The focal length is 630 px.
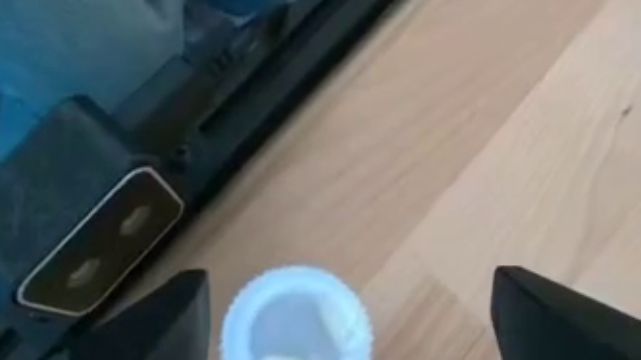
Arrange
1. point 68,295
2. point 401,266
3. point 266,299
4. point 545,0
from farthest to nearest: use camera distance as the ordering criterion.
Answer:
point 545,0 > point 401,266 > point 68,295 > point 266,299

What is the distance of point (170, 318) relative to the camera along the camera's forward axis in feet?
0.269

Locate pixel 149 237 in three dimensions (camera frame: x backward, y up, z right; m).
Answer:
(-0.171, -0.016, -0.047)

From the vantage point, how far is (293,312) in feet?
0.419

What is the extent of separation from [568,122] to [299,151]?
0.087m

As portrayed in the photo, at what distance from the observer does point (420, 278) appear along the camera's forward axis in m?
0.193

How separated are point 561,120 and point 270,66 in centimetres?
9.6

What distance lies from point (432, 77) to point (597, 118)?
0.055 meters

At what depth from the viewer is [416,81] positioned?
8.18 inches

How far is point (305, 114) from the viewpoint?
0.206 m

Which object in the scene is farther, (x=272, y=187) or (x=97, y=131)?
(x=272, y=187)

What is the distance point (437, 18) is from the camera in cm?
21.3

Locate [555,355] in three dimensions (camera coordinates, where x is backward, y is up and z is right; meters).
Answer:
(-0.087, -0.024, 0.033)

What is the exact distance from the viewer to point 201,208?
0.651 ft

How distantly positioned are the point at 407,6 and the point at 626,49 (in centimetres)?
7.4

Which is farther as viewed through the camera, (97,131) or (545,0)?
(545,0)

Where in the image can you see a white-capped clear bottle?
(293, 339)

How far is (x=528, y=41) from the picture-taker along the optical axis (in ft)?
0.691
